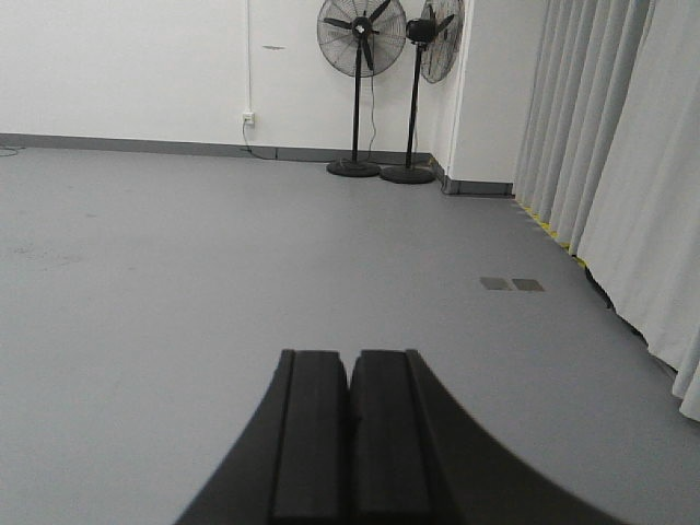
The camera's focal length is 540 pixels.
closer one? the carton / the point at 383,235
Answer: This photo doesn't show any carton.
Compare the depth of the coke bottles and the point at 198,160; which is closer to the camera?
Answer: This photo doesn't show any coke bottles.
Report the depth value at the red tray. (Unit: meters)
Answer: I can't see the red tray here.
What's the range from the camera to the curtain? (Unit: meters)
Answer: 2.07 m, roughly.
